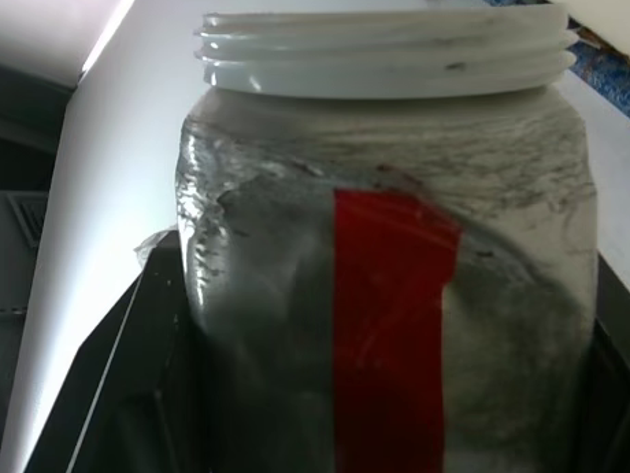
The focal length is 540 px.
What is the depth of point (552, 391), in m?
0.062
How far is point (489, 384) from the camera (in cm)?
6.1
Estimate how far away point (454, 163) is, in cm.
5.8
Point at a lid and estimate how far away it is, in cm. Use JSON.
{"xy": [482, 51], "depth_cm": 5.8}
